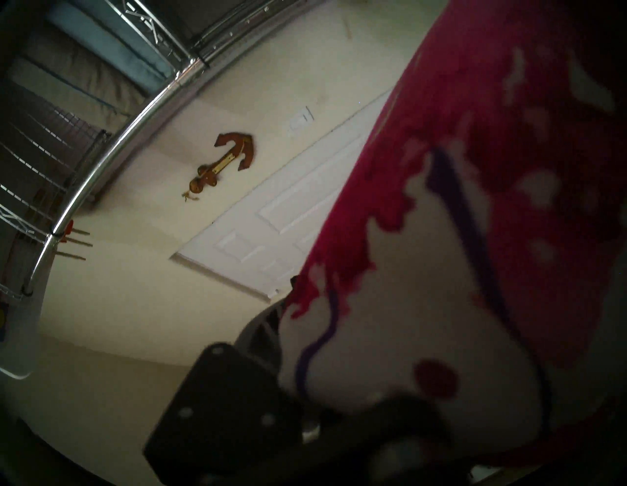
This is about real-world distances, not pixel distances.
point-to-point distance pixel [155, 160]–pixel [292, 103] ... 525mm
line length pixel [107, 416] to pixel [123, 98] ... 1918mm
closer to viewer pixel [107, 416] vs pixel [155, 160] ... pixel [155, 160]
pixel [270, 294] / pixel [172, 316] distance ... 655mm
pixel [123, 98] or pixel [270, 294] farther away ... pixel [270, 294]
